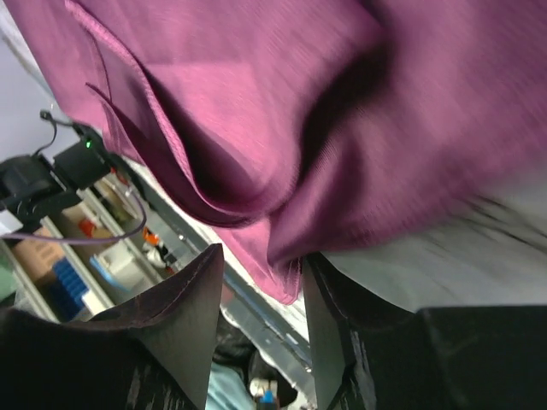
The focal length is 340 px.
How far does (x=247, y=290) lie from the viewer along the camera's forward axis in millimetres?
388

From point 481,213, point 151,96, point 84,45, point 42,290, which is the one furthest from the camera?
point 42,290

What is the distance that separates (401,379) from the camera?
0.126ft

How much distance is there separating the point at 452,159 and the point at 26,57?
0.660m

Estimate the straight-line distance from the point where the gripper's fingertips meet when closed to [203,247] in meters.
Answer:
0.264

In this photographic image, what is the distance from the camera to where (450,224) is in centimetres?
7.6

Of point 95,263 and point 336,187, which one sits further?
point 95,263

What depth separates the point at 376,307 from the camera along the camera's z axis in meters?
0.079

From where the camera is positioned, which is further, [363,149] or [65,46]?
[65,46]

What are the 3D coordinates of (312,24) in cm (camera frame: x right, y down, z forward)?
(0.7, -3.5, 6.3)

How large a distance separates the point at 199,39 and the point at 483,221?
0.298ft

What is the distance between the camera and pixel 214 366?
1064 mm

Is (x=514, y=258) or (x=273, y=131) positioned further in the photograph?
(x=273, y=131)

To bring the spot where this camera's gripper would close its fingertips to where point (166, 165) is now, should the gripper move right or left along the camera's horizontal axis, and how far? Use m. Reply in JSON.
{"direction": "left", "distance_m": 0.052}

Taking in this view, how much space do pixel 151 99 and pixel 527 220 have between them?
0.145 metres

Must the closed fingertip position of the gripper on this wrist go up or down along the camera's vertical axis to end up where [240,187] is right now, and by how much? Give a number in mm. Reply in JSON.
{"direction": "up", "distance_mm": 28}

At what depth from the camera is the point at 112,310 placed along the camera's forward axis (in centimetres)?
8.0

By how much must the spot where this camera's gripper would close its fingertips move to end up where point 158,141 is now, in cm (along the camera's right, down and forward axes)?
(-5.7, -5.5, 3.0)

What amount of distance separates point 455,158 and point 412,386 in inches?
1.63

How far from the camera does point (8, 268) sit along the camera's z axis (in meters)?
2.087

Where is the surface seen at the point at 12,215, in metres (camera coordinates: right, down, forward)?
(-0.347, 0.012, 0.436)

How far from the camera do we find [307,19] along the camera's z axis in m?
0.064

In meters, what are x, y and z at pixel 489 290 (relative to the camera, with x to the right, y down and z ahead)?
(0.052, 0.021, 0.081)

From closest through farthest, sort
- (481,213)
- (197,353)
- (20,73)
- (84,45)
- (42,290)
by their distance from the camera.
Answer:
(481,213), (197,353), (84,45), (20,73), (42,290)

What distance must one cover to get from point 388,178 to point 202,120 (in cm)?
8.3

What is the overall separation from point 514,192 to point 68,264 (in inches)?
100.52

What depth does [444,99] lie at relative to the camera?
55 millimetres
